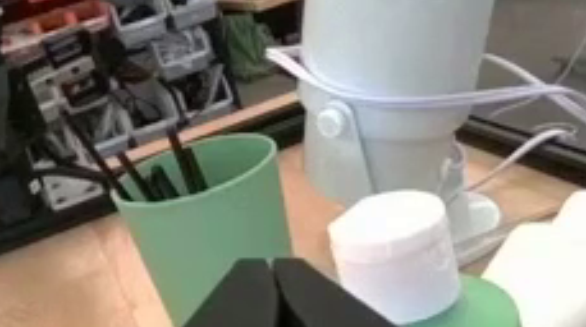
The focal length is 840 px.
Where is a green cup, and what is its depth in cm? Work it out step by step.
Pixel: (218, 226)
Opposite edges: (140, 257), (279, 191)
Apparent size = √((279 - 140)² + (257 - 191)²) = 154 px
Actual size ≈ 7.5 cm
Depth = focal length · actual size / apparent size = 840 · 7.5 / 154 = 40.9 cm
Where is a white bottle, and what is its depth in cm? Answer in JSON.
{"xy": [554, 264], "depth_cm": 30.2}
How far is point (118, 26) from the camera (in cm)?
227.5
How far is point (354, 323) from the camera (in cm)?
8.4
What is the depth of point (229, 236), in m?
0.39
